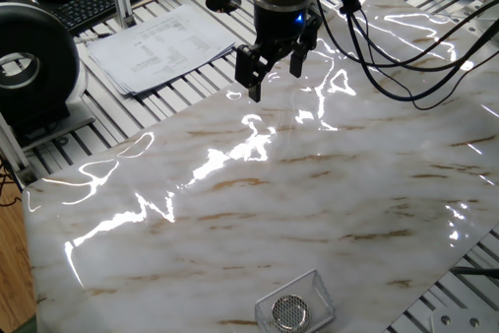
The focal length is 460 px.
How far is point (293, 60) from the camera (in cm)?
74.6
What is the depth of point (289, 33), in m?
0.629
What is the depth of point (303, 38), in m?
0.733
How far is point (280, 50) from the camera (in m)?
0.665
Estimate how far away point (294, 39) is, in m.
0.673
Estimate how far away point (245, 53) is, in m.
0.639
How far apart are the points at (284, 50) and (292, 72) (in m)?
0.081
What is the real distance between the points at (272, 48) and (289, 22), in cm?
5.7
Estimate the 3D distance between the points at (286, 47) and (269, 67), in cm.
4.3
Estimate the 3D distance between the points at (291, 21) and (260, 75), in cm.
9.8
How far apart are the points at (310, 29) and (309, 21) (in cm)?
1.2
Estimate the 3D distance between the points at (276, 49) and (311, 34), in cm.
8.1
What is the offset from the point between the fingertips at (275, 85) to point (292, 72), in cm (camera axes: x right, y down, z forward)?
3.0, -2.5, 1.8
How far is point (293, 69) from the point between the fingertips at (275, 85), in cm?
4.4
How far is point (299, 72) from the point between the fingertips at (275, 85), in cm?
4.7
